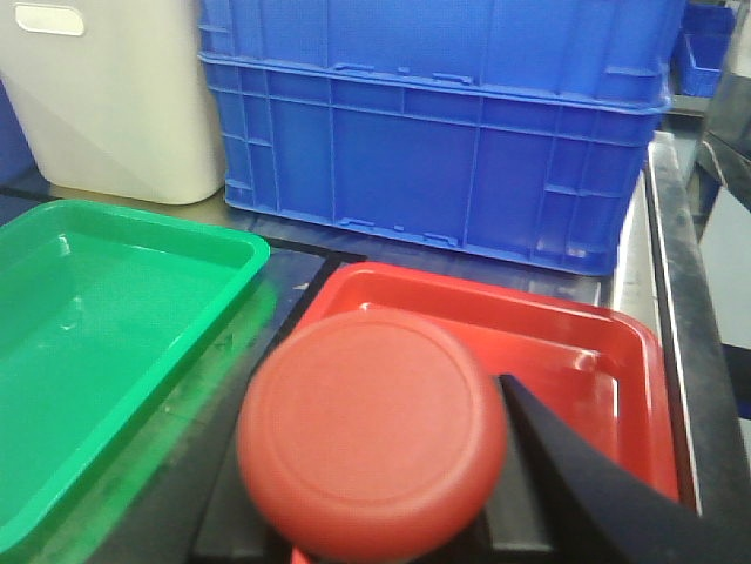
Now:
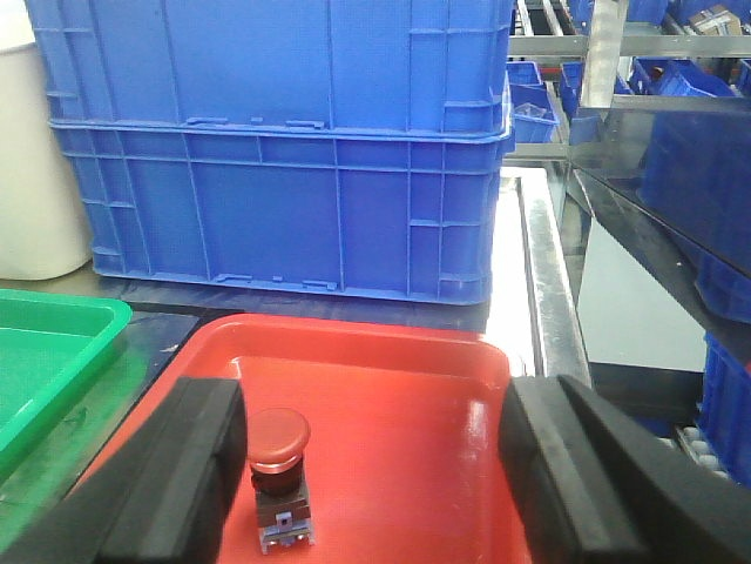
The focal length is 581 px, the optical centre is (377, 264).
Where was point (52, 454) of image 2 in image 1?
[206, 374]
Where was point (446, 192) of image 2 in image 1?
[591, 160]
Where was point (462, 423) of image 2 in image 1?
[587, 395]
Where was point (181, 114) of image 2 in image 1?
[329, 58]
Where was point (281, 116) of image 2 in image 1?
[429, 69]
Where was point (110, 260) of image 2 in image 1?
[242, 193]
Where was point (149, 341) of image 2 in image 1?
[281, 276]
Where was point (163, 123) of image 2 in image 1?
[310, 67]
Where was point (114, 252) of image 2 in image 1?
[246, 186]
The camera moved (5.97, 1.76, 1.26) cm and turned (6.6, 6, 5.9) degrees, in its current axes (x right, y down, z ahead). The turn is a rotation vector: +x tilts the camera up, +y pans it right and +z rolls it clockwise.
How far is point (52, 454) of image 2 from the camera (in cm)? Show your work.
Match in image 1: (206, 374)
Lens distortion: small
With the camera's turn undone = (206, 374) rotated by (-6.6, -6, -5.9) degrees = (148, 472)
Shift in x = 148 − 52 = 96 px
Pixels from centre = 148 − 377 = -229 px
Depth = (focal length × move right − pixels from centre × move ahead) ÷ shift = (581 × 5.97 − (-229) × 1.26) ÷ 96 = (3468.57 − (-288.54)) ÷ 96 = 3757.11 ÷ 96 = 39.1 cm
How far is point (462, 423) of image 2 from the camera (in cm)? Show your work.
Match in image 1: (587, 395)
Lens distortion: small
With the camera's turn undone = (587, 395) rotated by (-6.6, -6, -5.9) degrees = (541, 442)
Shift in x = 541 − 462 = 79 px
Pixels from centre = 541 − 377 = 164 px
Depth = (focal length × move right − pixels from centre × move ahead) ÷ shift = (581 × 5.97 − 164 × 1.26) ÷ 79 = (3468.57 − 206.64) ÷ 79 = 3261.93 ÷ 79 = 41.3 cm
